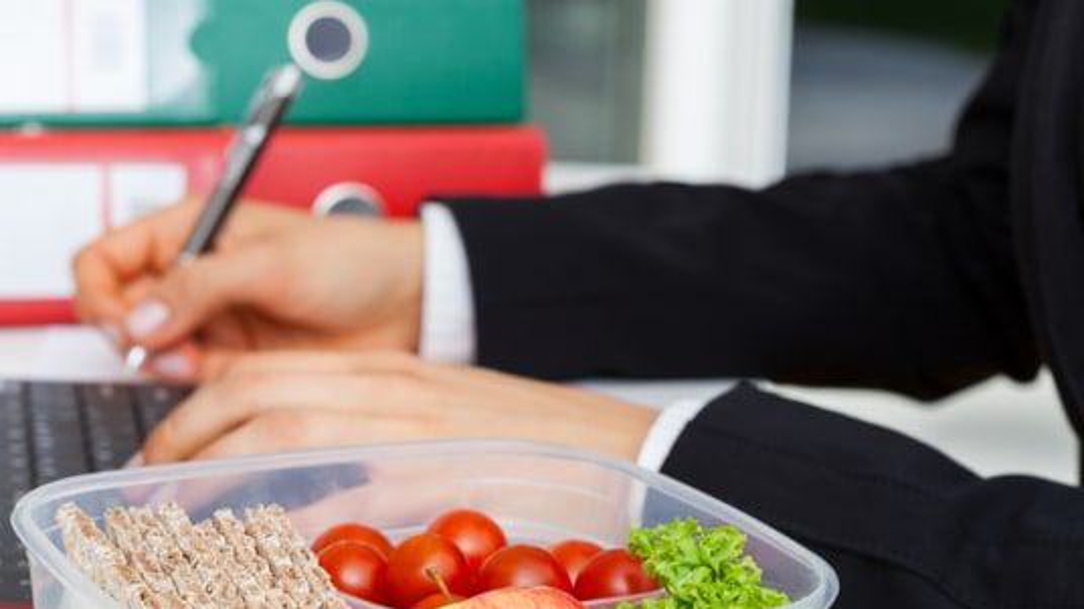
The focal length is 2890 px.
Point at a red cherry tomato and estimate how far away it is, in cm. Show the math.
Pixel: (613, 577)
Opposite edges: (577, 579), (656, 579)
Apparent span = 656 - 577 = 79 px
Actual span: about 2.4 cm
Depth = focal length * actual span / apparent span = 2890 * 2.4 / 79 = 87.8 cm
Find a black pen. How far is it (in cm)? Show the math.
Pixel: (239, 166)
Opposite edges: (130, 369), (292, 65)
Apparent span = sqrt((292 - 130)^2 + (369 - 65)^2) = 344 px
Actual span: about 14.9 cm
Depth = focal length * actual span / apparent span = 2890 * 14.9 / 344 = 125.2 cm
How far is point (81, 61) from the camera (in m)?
1.341
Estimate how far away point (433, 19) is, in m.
1.368
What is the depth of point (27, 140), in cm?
131.1
